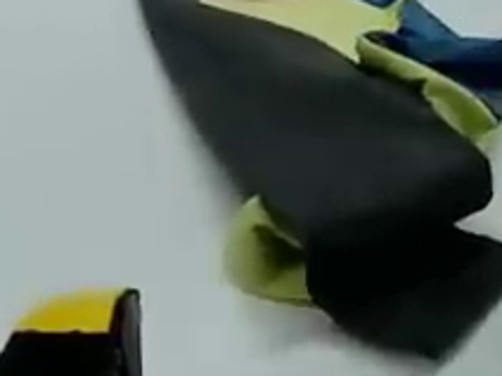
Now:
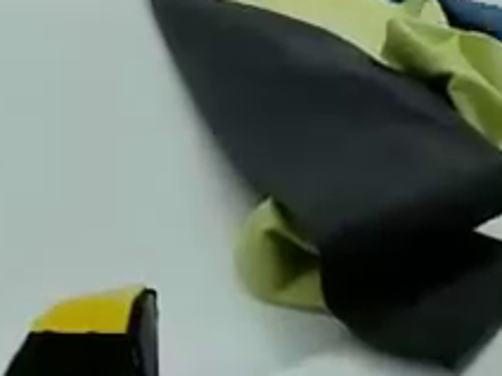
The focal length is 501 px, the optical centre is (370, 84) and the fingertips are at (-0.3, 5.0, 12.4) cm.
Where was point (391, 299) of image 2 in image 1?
[375, 292]
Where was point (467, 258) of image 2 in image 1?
[448, 253]
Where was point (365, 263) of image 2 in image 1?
[349, 257]
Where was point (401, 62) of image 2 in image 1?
[382, 66]
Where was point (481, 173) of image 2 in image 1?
[460, 171]
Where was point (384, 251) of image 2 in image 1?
[366, 246]
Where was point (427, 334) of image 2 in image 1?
[411, 327]
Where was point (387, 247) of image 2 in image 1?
[368, 241]
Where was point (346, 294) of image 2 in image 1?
[332, 287]
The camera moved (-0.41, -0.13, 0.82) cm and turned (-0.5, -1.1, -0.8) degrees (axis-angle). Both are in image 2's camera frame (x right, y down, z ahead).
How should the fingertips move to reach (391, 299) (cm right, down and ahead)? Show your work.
Match in image 1: (375, 292)
Lens distortion: large, but it mostly cancels out here
With the camera's turn undone = (375, 292) rotated by (0.5, 1.1, 0.8) degrees = (382, 287)
Disparity in y = 287 − 299 = -12 px
Pixels from centre = 287 − 84 = 203 px
Depth = (focal length × move down − pixels from centre × move ahead) / disparity = (501 × (-0.13) − 203 × 0.82) / (-12) = (-65.13 − 166.46) / (-12) = -231.59 / (-12) = 19.3 cm
Right of the camera ≈ 0.9 cm
Down from the camera ≈ 8.8 cm
From the fingertips = (right, down, depth) − fingertips = (0.9, 8.8, 19.3) − (-0.3, 5.0, 12.4) = (1.2, 3.8, 6.9) cm
Between the fingers? no
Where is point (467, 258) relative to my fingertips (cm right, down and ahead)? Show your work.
Match in image 1: (448, 253)
Lens distortion: too large to triangulate
Depth by eye ≈ 21.5 cm
Right of the camera ≈ 4.4 cm
Down from the camera ≈ 7.9 cm
From the fingertips = (right, down, depth) − fingertips = (4.4, 7.9, 21.5) − (-0.3, 5.0, 12.4) = (4.7, 2.9, 9.1) cm
Between the fingers? no
